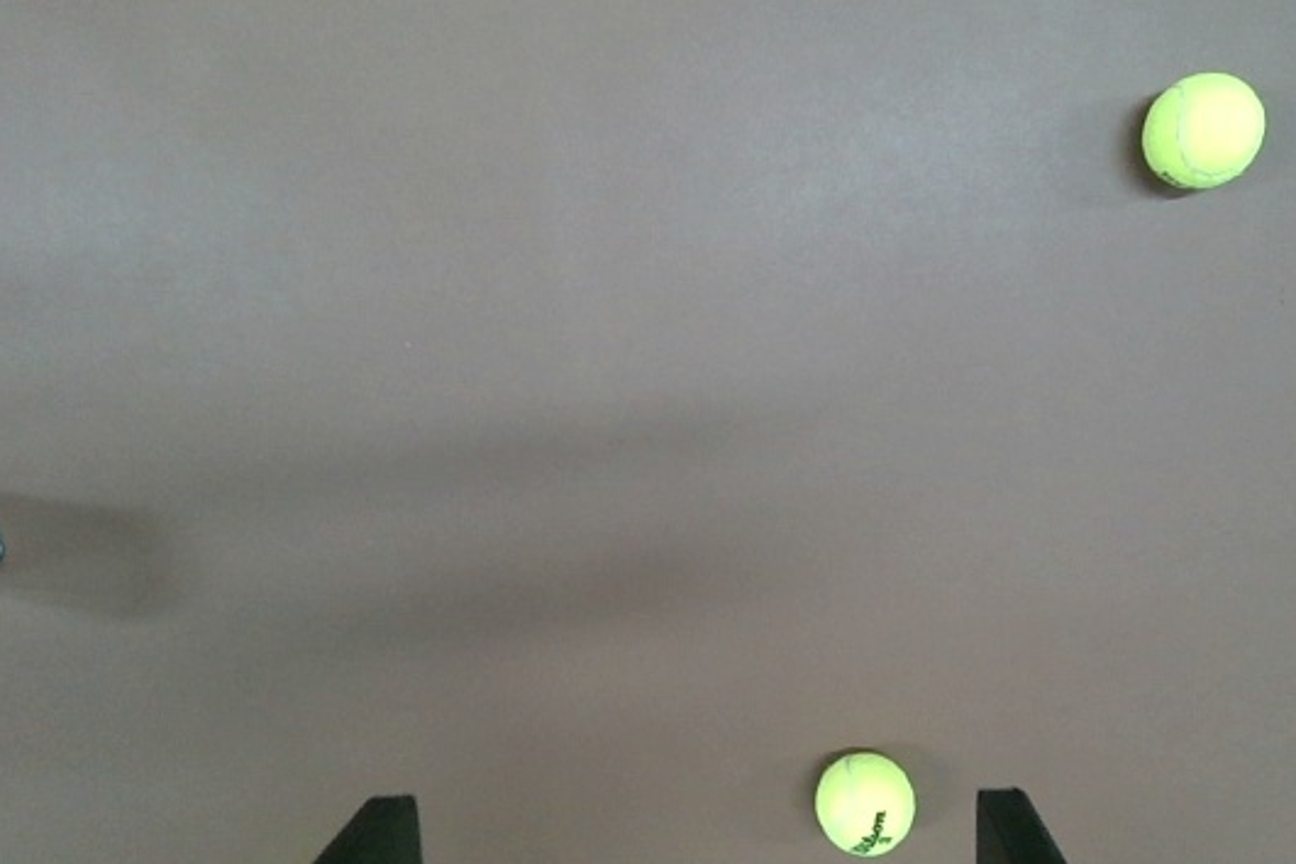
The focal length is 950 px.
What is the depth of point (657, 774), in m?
0.688
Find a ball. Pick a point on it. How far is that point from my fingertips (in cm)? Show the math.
Where the fingertips would meet: at (700, 806), depth ≈ 16.4 cm
Ball: at (1204, 128), depth ≈ 53.8 cm
Ahead = object depth − fingertip depth = 53.8 − 16.4 = 37.4 cm
Right of the fingertips ≈ 26.4 cm
Down from the fingertips ≈ -25.2 cm
Distance = √(ahead² + right² + down²) = √(37.4² + 26.4² + (-25.2)²) = 52.3 cm
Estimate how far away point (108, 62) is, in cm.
59.1
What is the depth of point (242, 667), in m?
0.675
